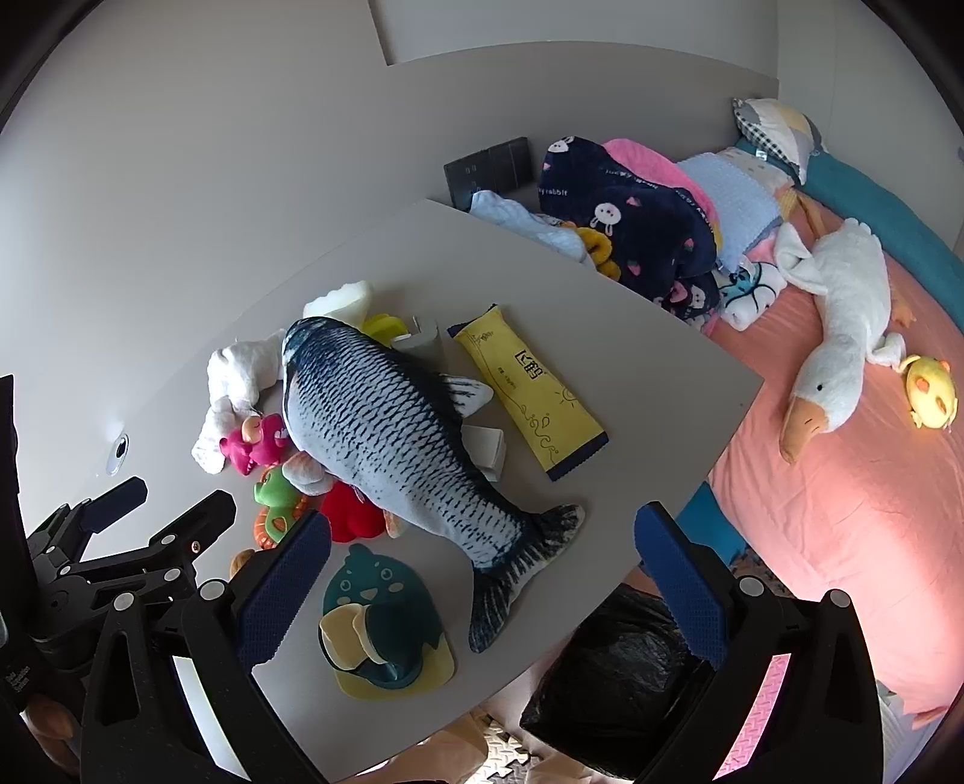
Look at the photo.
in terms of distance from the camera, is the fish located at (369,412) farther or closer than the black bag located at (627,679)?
closer
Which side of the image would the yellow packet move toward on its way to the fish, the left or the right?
left
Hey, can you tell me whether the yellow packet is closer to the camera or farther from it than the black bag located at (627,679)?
closer
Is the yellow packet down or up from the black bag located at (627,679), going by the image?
up
